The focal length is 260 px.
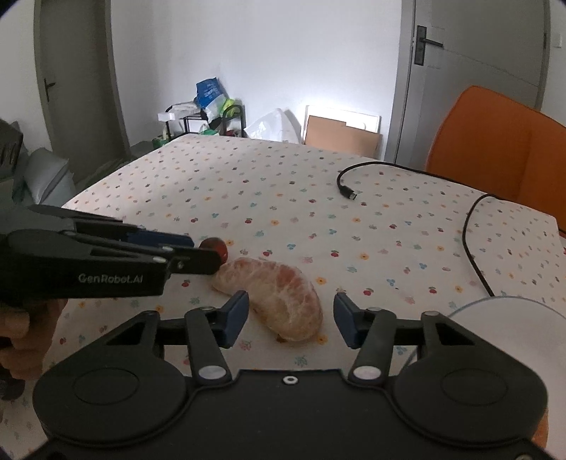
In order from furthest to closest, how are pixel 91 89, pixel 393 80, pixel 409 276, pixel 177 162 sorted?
1. pixel 91 89
2. pixel 393 80
3. pixel 177 162
4. pixel 409 276

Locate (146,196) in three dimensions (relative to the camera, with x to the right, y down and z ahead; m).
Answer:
(-0.184, -0.048, 0.299)

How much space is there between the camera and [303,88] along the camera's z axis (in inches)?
57.62

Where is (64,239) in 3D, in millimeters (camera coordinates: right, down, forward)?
(-113, 3, 96)

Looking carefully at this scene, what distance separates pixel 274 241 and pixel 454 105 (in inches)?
18.20

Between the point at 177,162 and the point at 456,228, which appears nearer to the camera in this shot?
the point at 456,228

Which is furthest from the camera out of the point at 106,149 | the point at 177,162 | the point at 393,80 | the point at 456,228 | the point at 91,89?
the point at 106,149

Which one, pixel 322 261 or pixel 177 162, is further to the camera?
pixel 177 162

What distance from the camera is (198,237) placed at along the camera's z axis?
0.772 feet

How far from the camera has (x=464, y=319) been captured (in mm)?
128

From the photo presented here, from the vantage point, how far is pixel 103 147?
196.9 cm

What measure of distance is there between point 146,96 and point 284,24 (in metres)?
1.532

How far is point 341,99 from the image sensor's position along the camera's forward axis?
4.641 feet

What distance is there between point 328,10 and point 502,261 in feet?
5.167

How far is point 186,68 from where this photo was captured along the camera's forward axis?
5.508ft

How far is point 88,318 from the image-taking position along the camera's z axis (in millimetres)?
159

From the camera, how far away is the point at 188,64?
5.420 ft

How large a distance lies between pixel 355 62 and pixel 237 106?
83.6cm

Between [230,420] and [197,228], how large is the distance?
0.733 feet

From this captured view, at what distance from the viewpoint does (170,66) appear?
1714 mm

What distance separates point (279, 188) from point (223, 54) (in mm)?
1767

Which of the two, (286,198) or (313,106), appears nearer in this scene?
(286,198)

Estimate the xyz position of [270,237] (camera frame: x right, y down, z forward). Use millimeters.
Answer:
(-19, 3, 238)
